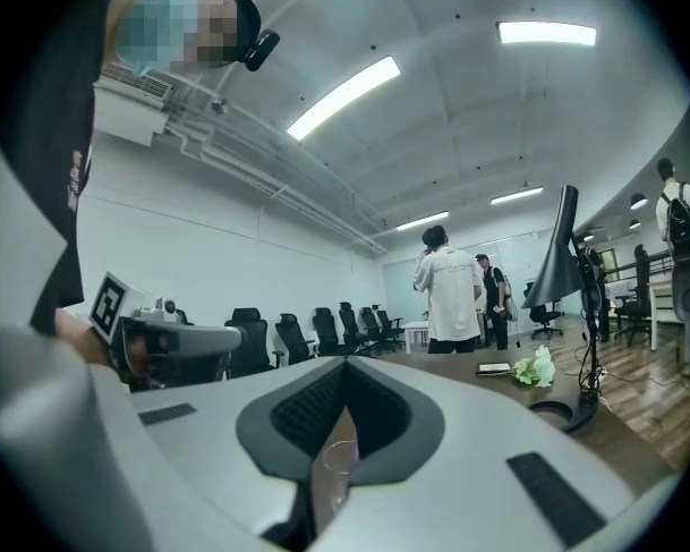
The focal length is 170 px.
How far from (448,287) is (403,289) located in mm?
3691

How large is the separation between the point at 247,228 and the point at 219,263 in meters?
0.679

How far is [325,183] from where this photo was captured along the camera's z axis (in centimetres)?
333.9

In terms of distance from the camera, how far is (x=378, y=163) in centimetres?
296.3

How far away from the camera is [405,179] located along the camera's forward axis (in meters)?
3.387

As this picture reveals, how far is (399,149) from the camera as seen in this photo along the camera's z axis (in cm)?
259.7

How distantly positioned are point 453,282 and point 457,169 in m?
3.411

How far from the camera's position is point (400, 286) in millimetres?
4790

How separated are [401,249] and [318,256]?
2746 mm

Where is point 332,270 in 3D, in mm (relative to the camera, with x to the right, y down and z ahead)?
(-265, -120, 3604)

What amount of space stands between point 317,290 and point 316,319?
0.544 metres

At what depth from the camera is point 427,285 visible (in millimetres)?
1284

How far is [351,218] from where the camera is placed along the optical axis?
168.07 inches

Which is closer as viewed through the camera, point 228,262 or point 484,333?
point 228,262

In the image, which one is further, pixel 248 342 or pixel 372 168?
pixel 372 168

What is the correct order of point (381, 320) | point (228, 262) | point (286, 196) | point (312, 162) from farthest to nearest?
point (381, 320) → point (312, 162) → point (286, 196) → point (228, 262)

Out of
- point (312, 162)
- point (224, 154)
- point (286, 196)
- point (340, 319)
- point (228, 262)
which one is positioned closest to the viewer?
point (224, 154)

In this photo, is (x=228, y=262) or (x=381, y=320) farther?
(x=381, y=320)

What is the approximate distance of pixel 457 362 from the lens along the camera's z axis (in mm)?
728

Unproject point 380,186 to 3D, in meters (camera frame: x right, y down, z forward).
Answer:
(0.799, -2.067, 3.628)

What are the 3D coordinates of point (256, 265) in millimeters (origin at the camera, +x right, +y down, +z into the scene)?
(-1277, -147, 2322)

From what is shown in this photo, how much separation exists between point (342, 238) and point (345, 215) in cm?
56.9

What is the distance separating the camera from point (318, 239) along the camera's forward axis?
3.444 metres
